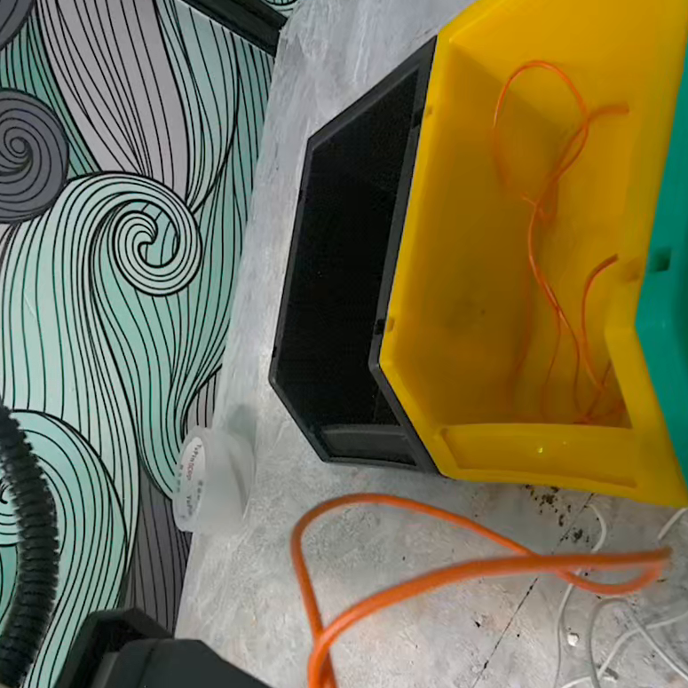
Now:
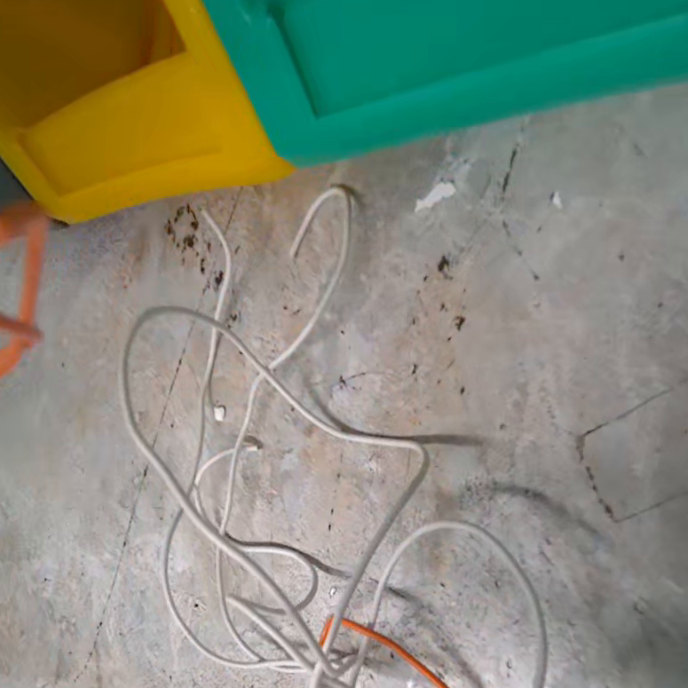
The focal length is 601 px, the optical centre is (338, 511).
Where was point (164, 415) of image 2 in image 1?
[510, 624]
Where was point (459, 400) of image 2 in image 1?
out of view
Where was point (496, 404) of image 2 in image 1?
out of view
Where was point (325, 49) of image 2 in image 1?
out of view
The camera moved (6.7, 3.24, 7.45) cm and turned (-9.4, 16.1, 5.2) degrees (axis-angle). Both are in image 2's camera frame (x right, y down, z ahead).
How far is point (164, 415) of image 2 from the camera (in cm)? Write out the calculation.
Match in image 1: (510, 624)
Lens distortion: small
Corrected for the turn = (510, 624) rotated by (9.4, -16.1, -5.2) degrees = (340, 514)
Disparity in x = 340 - 164 = 176 px
Pixels from centre = 340 - 338 = 2 px
Depth = (focal length * move right - pixels from centre * move ahead) / disparity = (601 * 6.7 - 2 * 7.45) / 176 = (4026.7 - 14.9) / 176 = 4011.8 / 176 = 22.8 cm
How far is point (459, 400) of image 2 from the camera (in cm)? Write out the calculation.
Match in image 1: out of view, so can't triangulate
Estimated depth ≈ 14.4 cm
